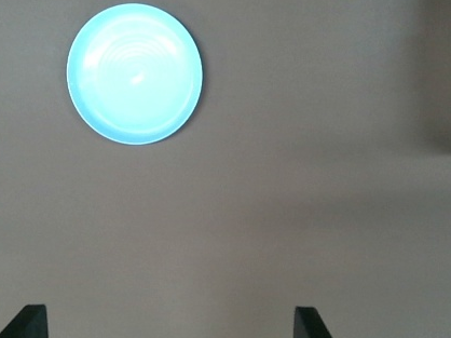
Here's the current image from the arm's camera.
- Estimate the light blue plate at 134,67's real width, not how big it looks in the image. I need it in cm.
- 18.4 cm wide.
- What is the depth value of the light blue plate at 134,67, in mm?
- Roughly 574 mm from the viewpoint.
